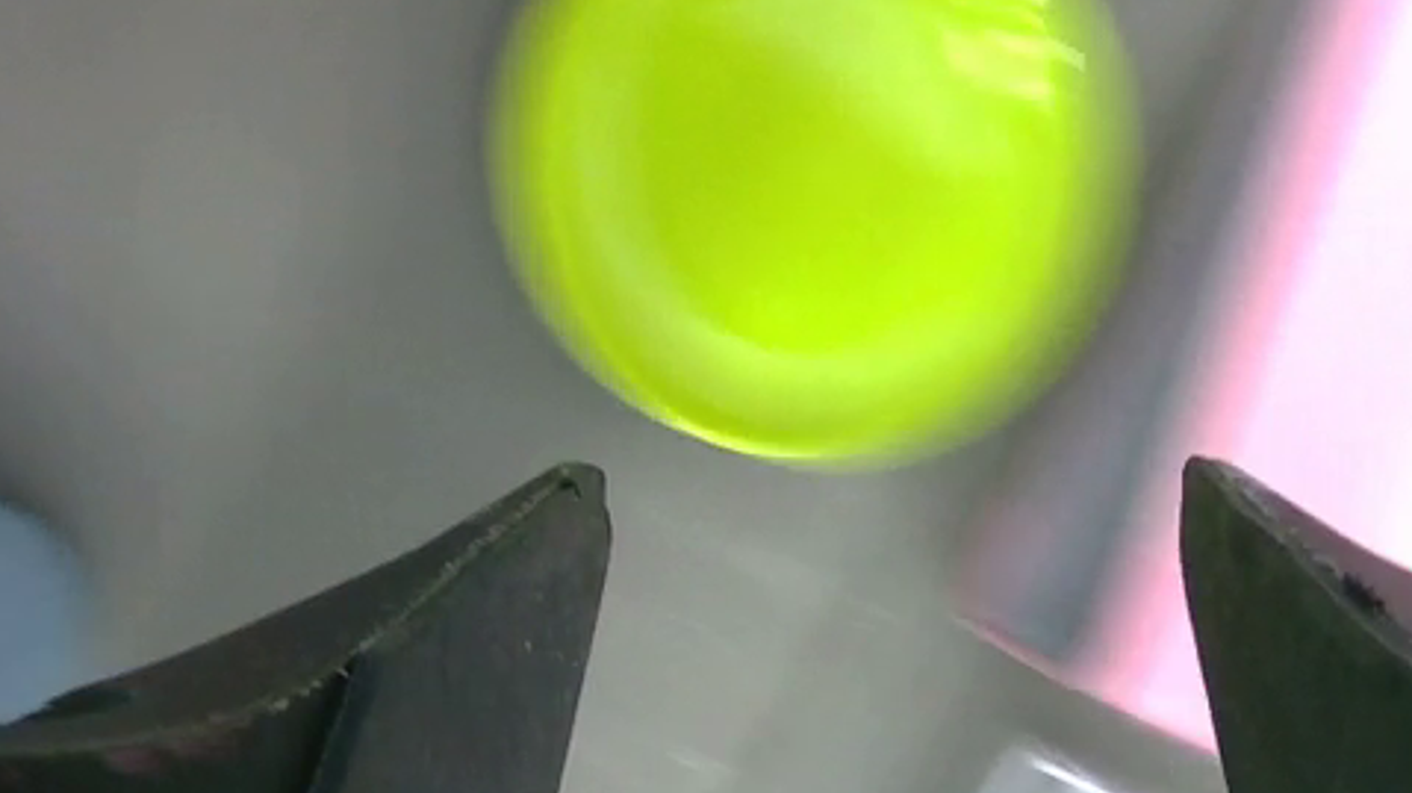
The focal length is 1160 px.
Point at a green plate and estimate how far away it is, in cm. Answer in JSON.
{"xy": [815, 145], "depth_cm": 29.1}
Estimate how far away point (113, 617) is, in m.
0.264
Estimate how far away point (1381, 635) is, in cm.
8.7
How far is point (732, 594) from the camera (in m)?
0.312
